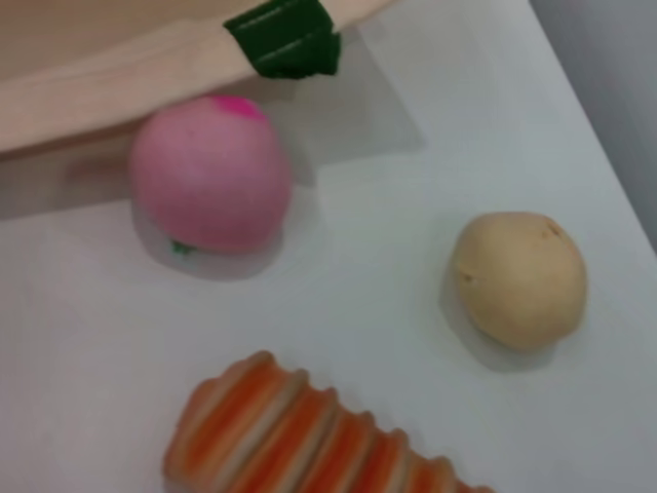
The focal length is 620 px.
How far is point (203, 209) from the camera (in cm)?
22.2
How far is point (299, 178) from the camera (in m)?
0.293
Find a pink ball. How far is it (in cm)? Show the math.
Location: (208, 161)
Edges: (130, 174), (290, 174)
Apparent size = 290 − 130 = 160 px
Physical size ≈ 5.8 cm
Depth = focal length × physical size / apparent size = 620 × 5.8 / 160 = 22.5 cm
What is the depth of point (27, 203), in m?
0.249
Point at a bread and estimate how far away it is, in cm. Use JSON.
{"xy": [257, 431], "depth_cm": 18.7}
